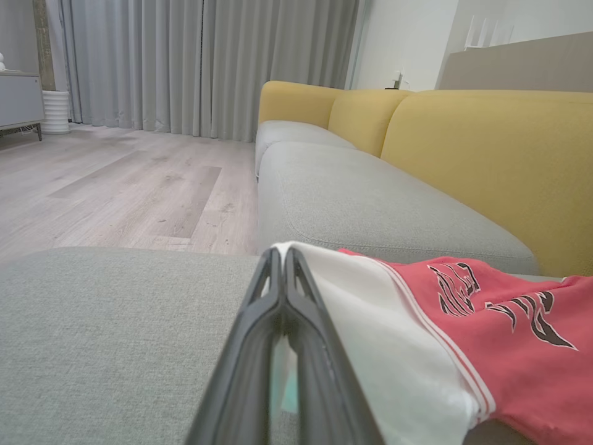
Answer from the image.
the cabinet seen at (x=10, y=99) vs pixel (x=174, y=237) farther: The cabinet seen at (x=10, y=99).
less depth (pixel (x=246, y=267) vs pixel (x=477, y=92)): Pixel (x=246, y=267).
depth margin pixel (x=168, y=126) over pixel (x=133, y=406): 3.155 m.
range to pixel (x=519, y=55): 1.197 m.
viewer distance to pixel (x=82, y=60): 2.959 m.
